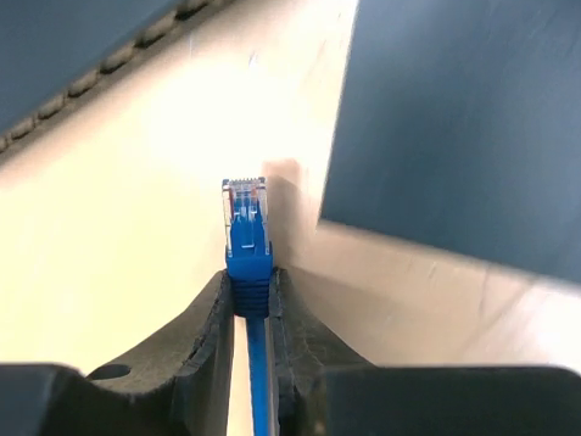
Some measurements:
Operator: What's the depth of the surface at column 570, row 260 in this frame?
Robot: It's 98 millimeters away.
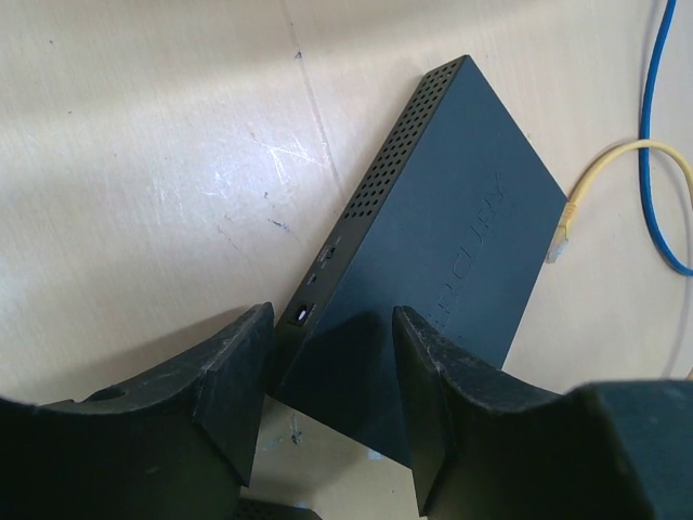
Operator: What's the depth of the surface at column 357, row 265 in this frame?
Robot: It's 145 millimeters away.
